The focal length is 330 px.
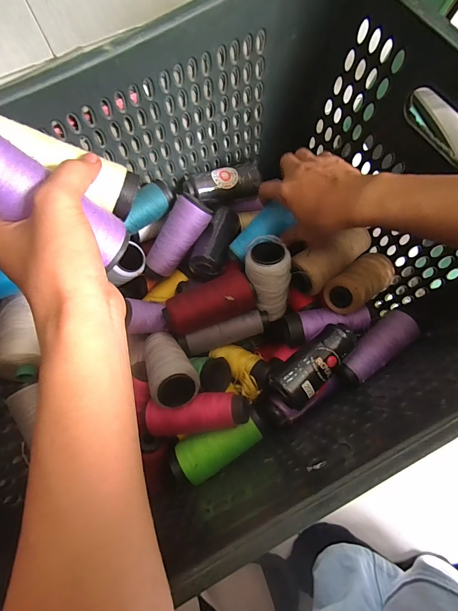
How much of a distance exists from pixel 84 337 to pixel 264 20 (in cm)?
36.3

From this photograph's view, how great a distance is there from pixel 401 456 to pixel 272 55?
413 mm

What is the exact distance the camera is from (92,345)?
0.581 feet

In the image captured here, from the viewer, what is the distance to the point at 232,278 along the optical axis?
399mm

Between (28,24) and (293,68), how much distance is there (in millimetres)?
708

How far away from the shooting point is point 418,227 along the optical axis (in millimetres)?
272

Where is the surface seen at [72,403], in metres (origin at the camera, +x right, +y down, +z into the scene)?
(-0.078, 0.049, 0.164)

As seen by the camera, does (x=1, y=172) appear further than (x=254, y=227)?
No

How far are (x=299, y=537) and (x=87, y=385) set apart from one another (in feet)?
1.47

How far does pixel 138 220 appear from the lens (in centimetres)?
41.6

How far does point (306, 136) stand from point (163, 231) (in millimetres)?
234

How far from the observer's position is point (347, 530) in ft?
1.53

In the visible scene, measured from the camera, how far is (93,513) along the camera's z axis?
0.489 feet

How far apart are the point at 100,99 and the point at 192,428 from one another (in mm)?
353

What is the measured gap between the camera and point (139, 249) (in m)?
0.44

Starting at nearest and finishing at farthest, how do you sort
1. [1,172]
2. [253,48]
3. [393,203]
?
[1,172] < [393,203] < [253,48]

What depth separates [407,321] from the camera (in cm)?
39.7

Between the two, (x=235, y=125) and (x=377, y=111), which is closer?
(x=377, y=111)

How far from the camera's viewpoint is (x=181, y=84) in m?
0.35

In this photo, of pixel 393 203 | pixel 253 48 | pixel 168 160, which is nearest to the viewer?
pixel 393 203

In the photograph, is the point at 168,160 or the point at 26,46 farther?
the point at 26,46

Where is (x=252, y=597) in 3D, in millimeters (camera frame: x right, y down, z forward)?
(32, 398, 446)

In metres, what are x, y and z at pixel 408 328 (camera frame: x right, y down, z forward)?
(0.216, 0.028, 0.394)
